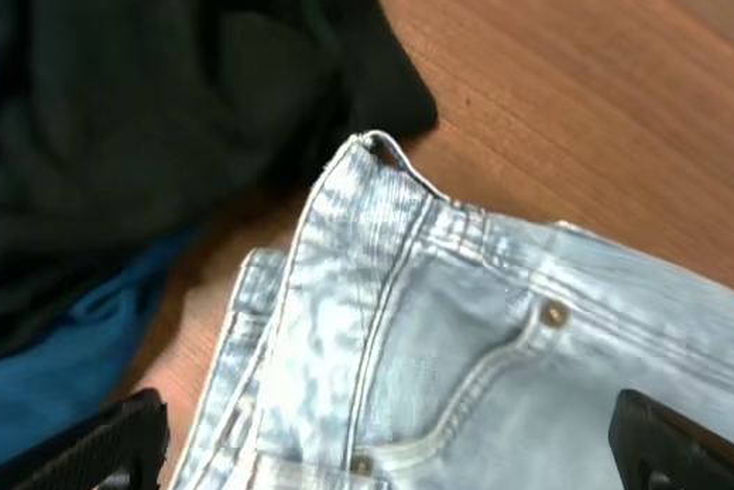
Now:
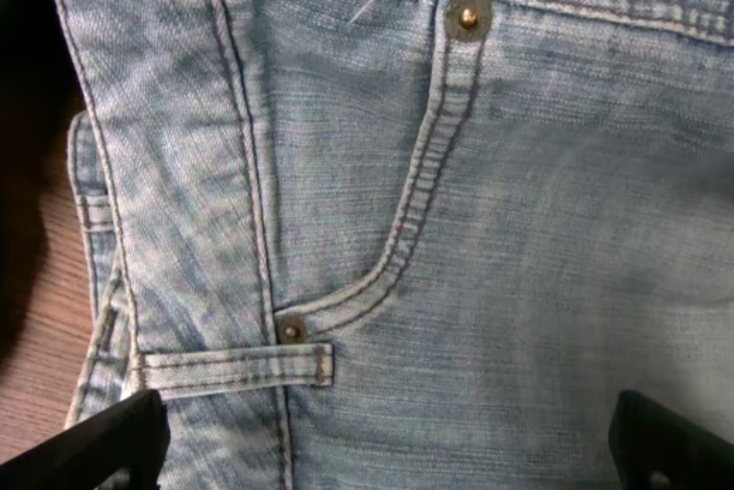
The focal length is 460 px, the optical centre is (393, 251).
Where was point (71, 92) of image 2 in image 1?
[240, 225]
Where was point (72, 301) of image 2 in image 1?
[180, 379]
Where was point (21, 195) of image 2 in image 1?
[175, 287]
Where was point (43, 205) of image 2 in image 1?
[187, 298]
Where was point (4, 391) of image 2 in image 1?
hidden
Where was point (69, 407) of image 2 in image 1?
hidden
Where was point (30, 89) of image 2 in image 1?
[214, 216]
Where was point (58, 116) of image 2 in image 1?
[225, 238]
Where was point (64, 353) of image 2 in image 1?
hidden
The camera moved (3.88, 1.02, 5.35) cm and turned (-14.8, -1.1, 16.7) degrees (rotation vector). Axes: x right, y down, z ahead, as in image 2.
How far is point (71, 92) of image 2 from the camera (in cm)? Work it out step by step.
Match in image 1: (240, 225)
Lens distortion: small
Without the rotation = (240, 225) rotated by (14.8, 1.1, -16.7) degrees = (226, 150)
Parallax in x = 226 - 71 = 155 px
Pixels from centre = 226 - 393 = -167 px
Depth = (focal length · move right - pixels from centre · move ahead) / parallax = (460 · 3.88 - (-167) · 5.35) / 155 = (1784.8 - (-893.45)) / 155 = 2678.25 / 155 = 17.3 cm
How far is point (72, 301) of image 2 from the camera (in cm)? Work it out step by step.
Match in image 1: (180, 379)
Lens distortion: small
Without the rotation = (180, 379) rotated by (14.8, 1.1, -16.7) degrees = (227, 309)
Parallax in x = 227 - 72 = 155 px
Pixels from centre = 227 - 393 = -166 px
Depth = (focal length · move right - pixels from centre · move ahead) / parallax = (460 · 3.88 - (-166) · 5.35) / 155 = (1784.8 - (-888.1)) / 155 = 2672.9 / 155 = 17.2 cm
